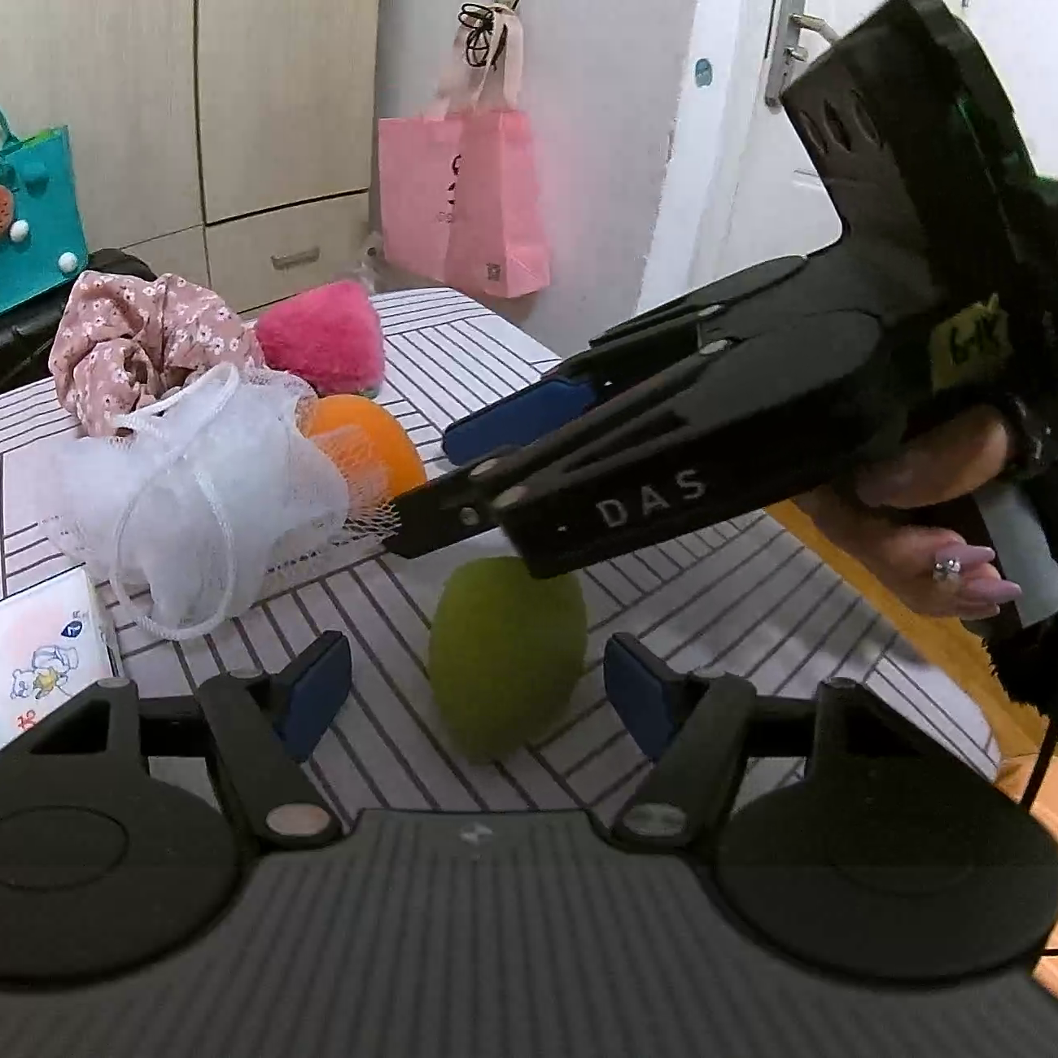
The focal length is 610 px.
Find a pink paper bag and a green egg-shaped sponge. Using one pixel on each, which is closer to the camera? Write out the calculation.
Pink paper bag: pixel (461, 200), depth ≈ 78.8 cm
Green egg-shaped sponge: pixel (507, 651), depth ≈ 13.7 cm
Depths: 13.7 < 78.8
Closer to the camera: green egg-shaped sponge
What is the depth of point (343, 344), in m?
0.246
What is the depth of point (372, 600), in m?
0.183
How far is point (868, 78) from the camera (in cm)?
7.5
